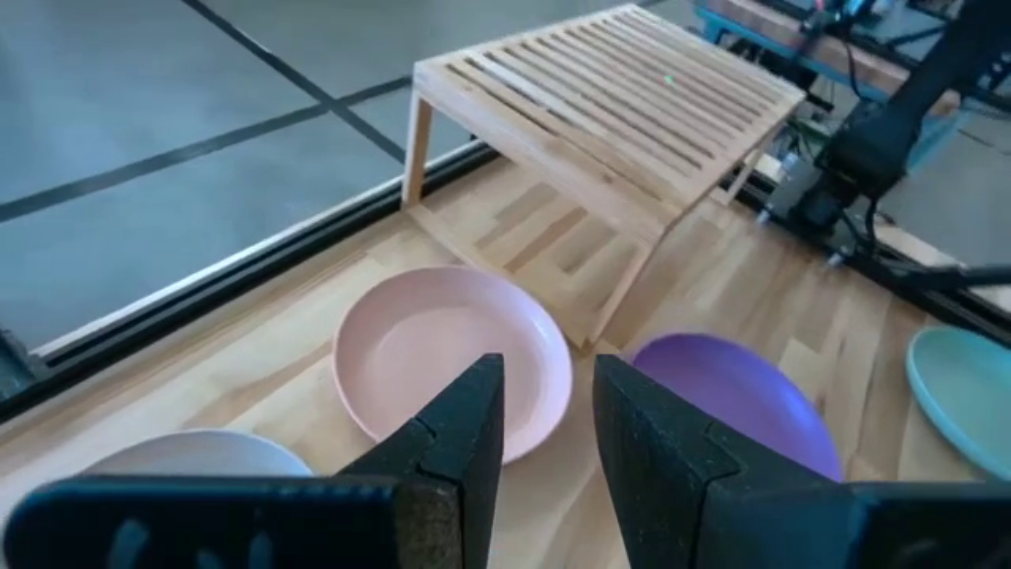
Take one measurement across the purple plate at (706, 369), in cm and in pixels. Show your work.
Physical size ≈ 17.7 cm
Edges: (656, 339), (833, 443)
Size in pixels = √((833 - 656)² + (443 - 339)²) = 205 px
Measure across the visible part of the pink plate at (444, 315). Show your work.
Physical size ≈ 19.6 cm
Edges: (335, 339), (570, 379)
Size in pixels = √((570 - 335)² + (379 - 339)²) = 238 px
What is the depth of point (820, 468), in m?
0.439
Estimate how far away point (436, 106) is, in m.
0.446
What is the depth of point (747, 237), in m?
0.683
